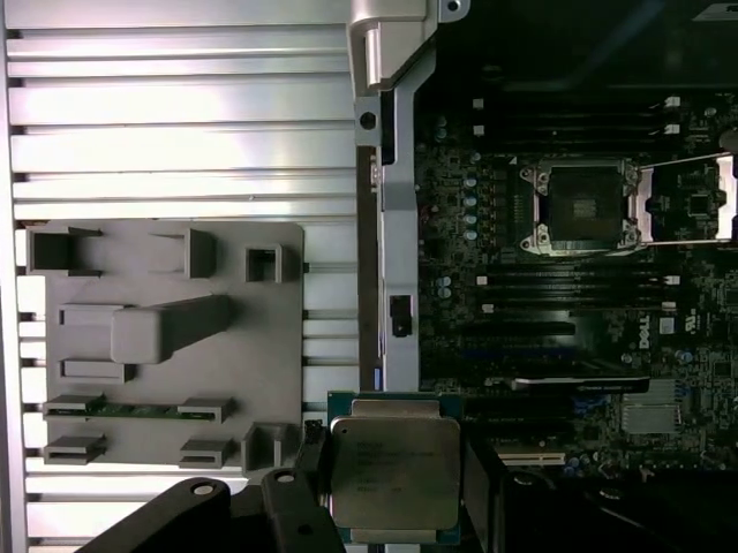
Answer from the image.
<question>I'd like the distance from the camera to the surface at (98, 350). Measure in cm. Answer in a sentence.</question>
<answer>Measured from the camera, the surface at (98, 350) is 38.2 cm away.</answer>
<question>Work out how far the surface at (550, 311) is from the camera's viewpoint. Measure in cm. Answer in a sentence.</question>
<answer>Looking through the camera, the surface at (550, 311) is about 36.4 cm away.</answer>
<question>distance between the surface at (429, 357) and the surface at (98, 350), in cm? Answer in a sentence.</question>
<answer>Measured in 3D, the distance from the surface at (429, 357) to the surface at (98, 350) is 27.7 cm.</answer>
<question>Camera-to-surface at (513, 213) range, in cm? Answer in a sentence.</question>
<answer>The surface at (513, 213) appears at a camera distance of 36.1 cm.</answer>
<question>Please tell me the depth of the surface at (231, 39) as seen from the camera. Measure in cm. Answer in a sentence.</question>
<answer>The surface at (231, 39) has a depth from the camera of 37.7 cm.</answer>
<question>I'd like the distance from the camera to the surface at (499, 316). Measure in cm. Answer in a sentence.</question>
<answer>From the viewpoint of this photo, the surface at (499, 316) is 36.4 cm away.</answer>
<question>Give me the range from the camera to the surface at (429, 357). Measure in cm. Answer in a sentence.</question>
<answer>The z-distance from the camera to the surface at (429, 357) is 36.7 cm.</answer>
